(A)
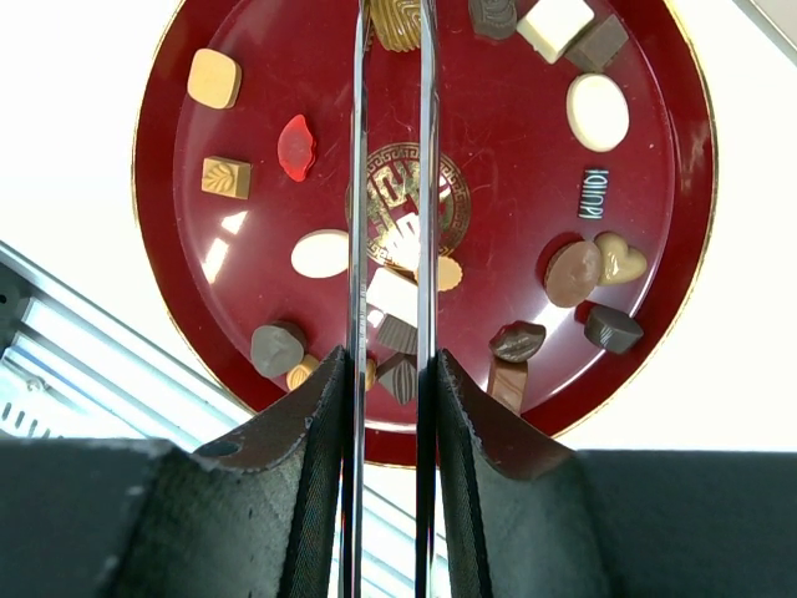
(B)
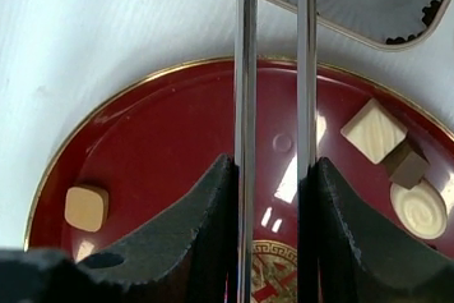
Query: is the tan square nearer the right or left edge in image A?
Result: left
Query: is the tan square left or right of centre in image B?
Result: right
